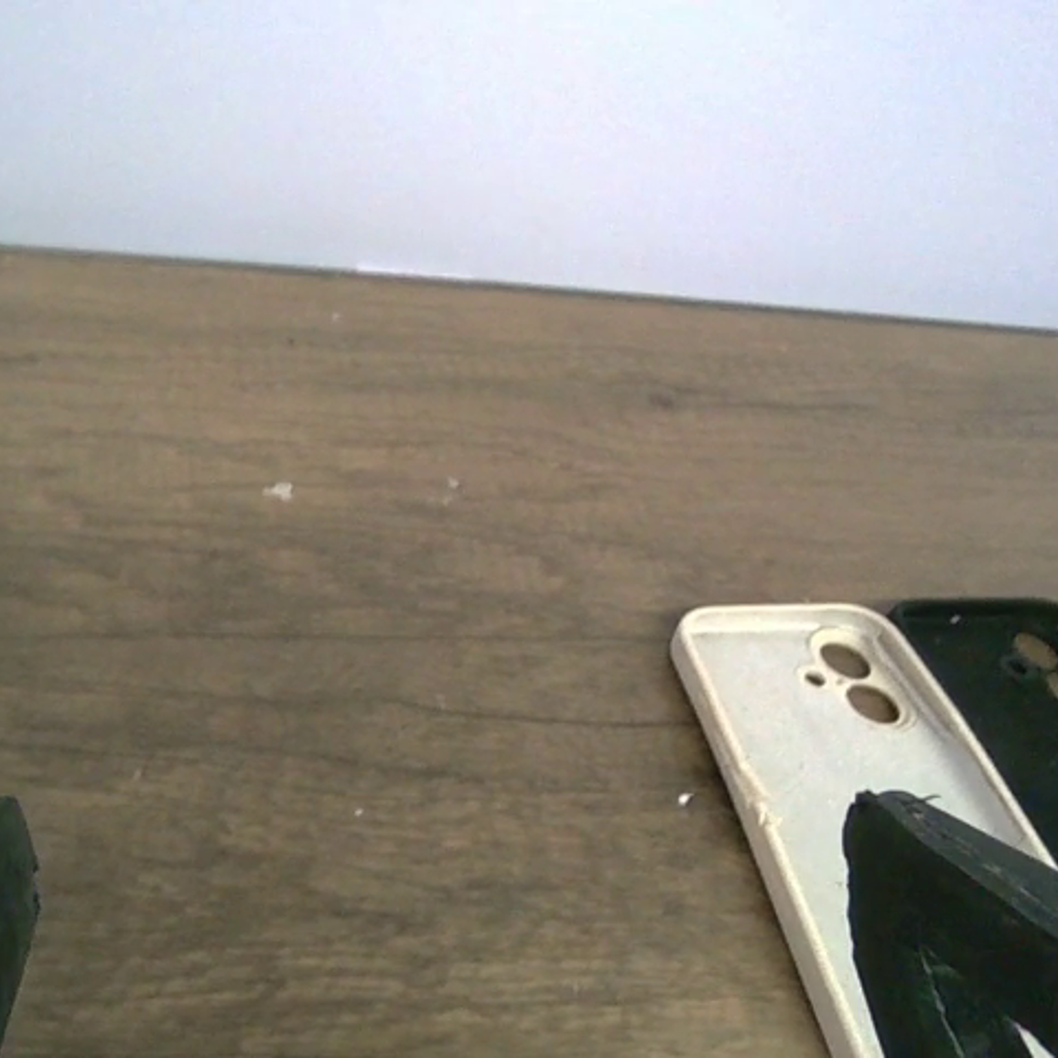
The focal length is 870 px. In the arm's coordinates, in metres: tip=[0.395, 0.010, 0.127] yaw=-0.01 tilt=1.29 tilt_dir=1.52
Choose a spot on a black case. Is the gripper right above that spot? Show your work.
Black case: pixel (1028, 708)
Spot straight below the gripper: below the image
Gap right in the image ≈ 0.207 m
Gap up in the image ≈ 0.119 m
Image right, in the arm's axes = (cos(yaw), sin(yaw)) = (cos(-0.01), sin(-0.01)) = (1.000, -0.010)
Image up, in the arm's axes = (-sin(yaw), cos(yaw)) = (0.010, 1.000)
Move = gap right · image right + gap up · image up = 0.207 · (1.000, -0.010) + 0.119 · (0.010, 1.000) = (0.208, 0.117) m
New position = tip + move = (0.395, 0.010) + (0.208, 0.117) = (0.603, 0.127) m
Distance to move = √(0.208² + 0.117²) = 0.239 m
Lined up (within 0.02 m)? 0.239 ≥ 0.02, so no
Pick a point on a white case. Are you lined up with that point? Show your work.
White case: pixel (838, 748)
Spot straight below the gripper: below the image
Gap right in the image ≈ 0.135 m
Gap up in the image ≈ 0.099 m
Image right, in the arm's axes = (cos(yaw), sin(yaw)) = (cos(-0.01), sin(-0.01)) = (1.000, -0.010)
Image up, in the arm's axes = (-sin(yaw), cos(yaw)) = (0.010, 1.000)
Move = gap right · image right + gap up · image up = 0.135 · (1.000, -0.010) + 0.099 · (0.010, 1.000) = (0.136, 0.098) m
New position = tip + move = (0.395, 0.010) + (0.136, 0.098) = (0.531, 0.108) m
Distance to move = √(0.136² + 0.098²) = 0.168 m
Lined up (within 0.02 m)? 0.168 ≥ 0.02, so no
